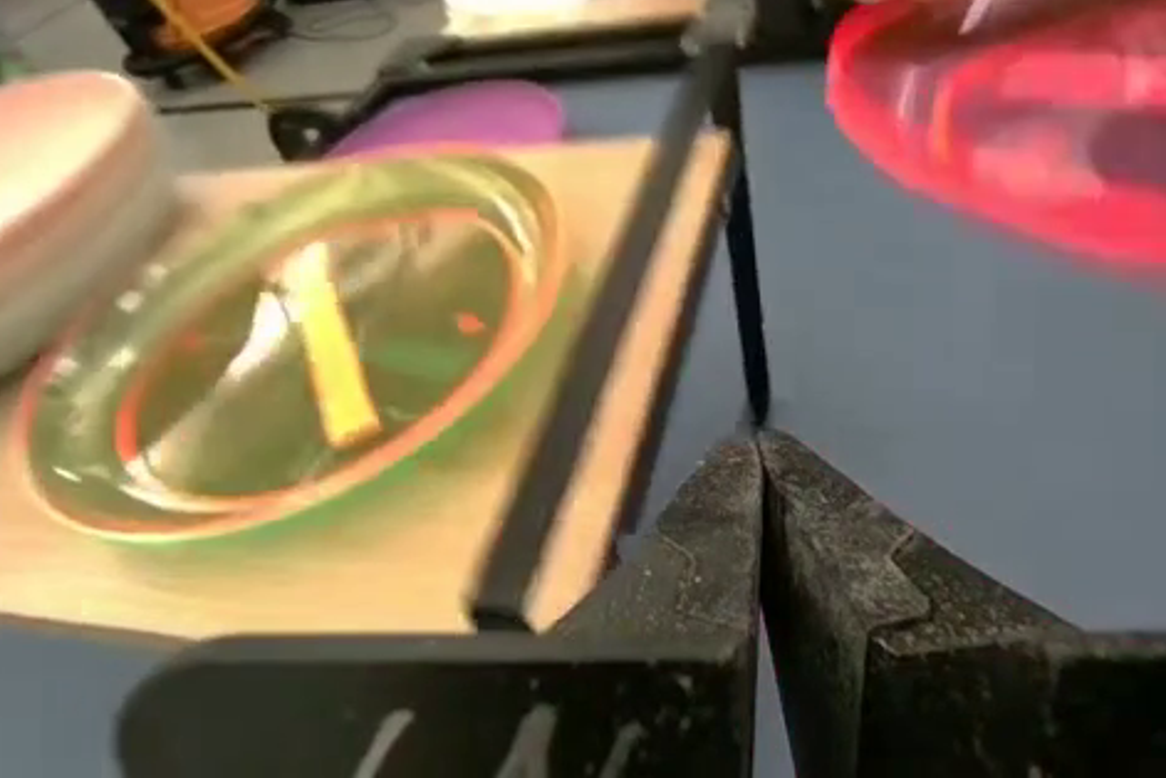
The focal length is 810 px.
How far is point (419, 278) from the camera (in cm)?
24.6
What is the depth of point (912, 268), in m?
0.42
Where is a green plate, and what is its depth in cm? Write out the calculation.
Position in the image: (184, 442)
Opposite edges: (45, 502), (551, 199)
Span in pixels = sqrt((551 - 45)^2 + (502 - 199)^2) = 590 px
True span: about 14.6 cm
Distance = focal length * true span / span in pixels = 810 * 14.6 / 590 = 20.0 cm
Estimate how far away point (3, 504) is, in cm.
21.3
